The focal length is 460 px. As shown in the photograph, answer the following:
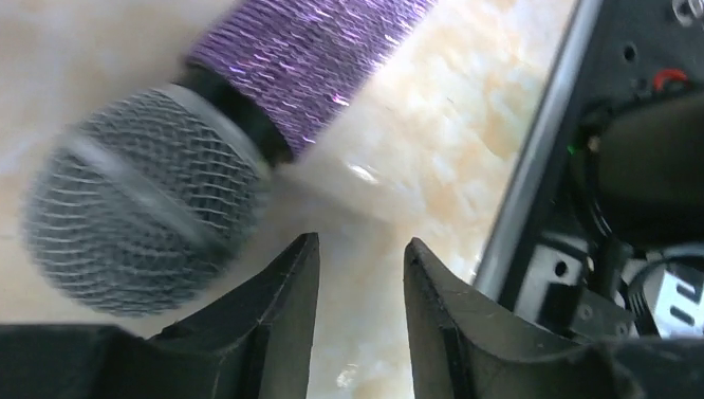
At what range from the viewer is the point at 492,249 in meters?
0.180

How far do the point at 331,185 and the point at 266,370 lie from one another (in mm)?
95

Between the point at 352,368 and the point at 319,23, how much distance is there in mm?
113

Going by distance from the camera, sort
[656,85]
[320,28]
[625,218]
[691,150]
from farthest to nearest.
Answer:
[656,85] > [625,218] > [691,150] > [320,28]

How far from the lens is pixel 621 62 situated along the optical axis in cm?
19.6

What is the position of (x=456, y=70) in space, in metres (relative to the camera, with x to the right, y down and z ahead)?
(0.041, -0.051, 0.178)

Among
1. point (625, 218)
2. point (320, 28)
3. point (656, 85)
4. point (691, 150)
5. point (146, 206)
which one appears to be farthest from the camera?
point (656, 85)

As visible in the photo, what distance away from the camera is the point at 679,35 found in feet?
0.683

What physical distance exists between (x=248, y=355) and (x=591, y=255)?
0.167 metres

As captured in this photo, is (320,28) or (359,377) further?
(359,377)

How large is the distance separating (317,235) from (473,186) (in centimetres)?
6.8

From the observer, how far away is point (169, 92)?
106 mm

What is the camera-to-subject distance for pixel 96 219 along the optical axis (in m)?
0.095

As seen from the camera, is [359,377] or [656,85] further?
[656,85]

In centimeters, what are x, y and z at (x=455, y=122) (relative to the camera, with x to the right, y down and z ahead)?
(4.0, -3.0, 17.7)

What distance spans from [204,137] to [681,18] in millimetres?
226

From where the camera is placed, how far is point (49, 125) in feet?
0.427

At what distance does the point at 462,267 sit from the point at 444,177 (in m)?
0.035

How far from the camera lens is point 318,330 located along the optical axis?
0.510 ft

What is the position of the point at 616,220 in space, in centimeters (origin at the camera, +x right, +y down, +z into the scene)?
(10.2, 0.8, 17.3)

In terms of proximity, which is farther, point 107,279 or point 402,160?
point 402,160

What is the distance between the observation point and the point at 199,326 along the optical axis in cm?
7.9

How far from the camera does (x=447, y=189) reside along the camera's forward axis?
0.574ft
